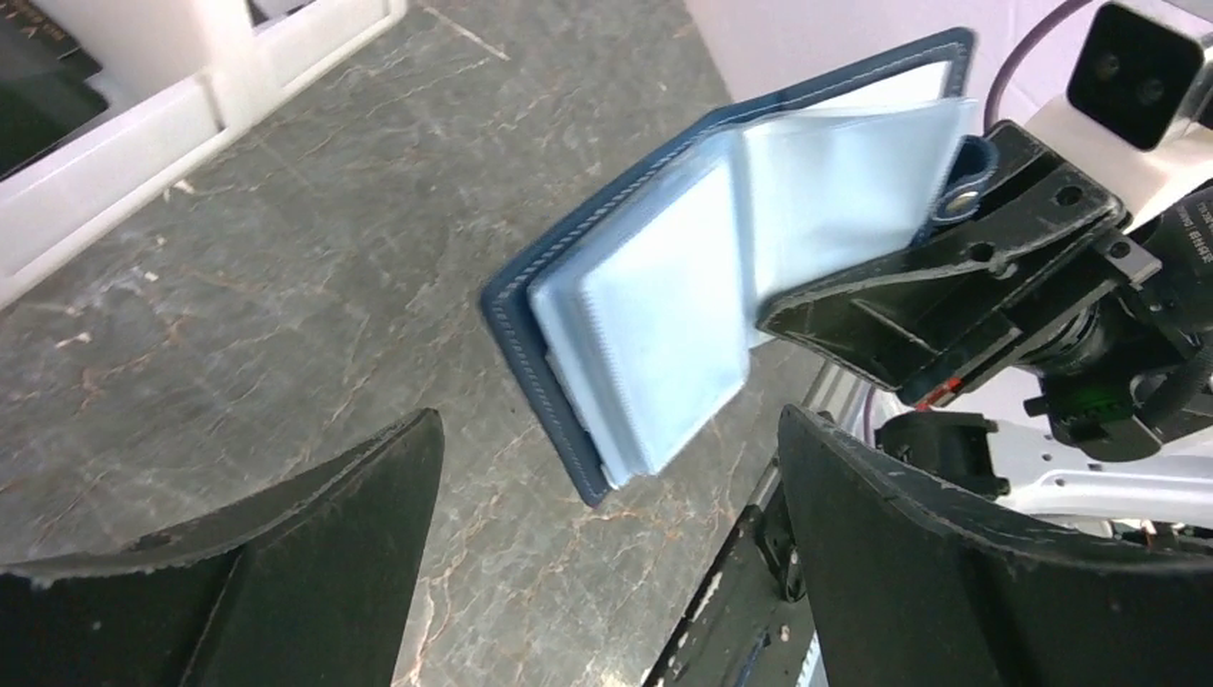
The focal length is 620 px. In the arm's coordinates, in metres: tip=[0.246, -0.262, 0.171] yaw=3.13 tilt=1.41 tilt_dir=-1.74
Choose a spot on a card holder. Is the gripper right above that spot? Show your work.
Card holder: pixel (941, 50)
Where the gripper would land: (335, 518)
Gap right in the image ≈ 0.040 m
Gap up in the image ≈ 0.090 m
Image right, in the arm's axes = (cos(yaw), sin(yaw)) = (cos(3.13), sin(3.13)) = (-1.000, 0.012)
Image up, in the arm's axes = (-sin(yaw), cos(yaw)) = (-0.012, -1.000)
Move = gap right * image right + gap up * image up = 0.040 * (-1.000, 0.012) + 0.090 * (-0.012, -1.000) = (-0.041, -0.090) m
Target = tip + move = (0.246, -0.262) + (-0.041, -0.090) = (0.205, -0.352) m
Length of the move = sqrt((-0.041)^2 + (-0.090)^2) = 0.099 m
Lined up (within 0.02 m)? 0.099 >= 0.02, so no
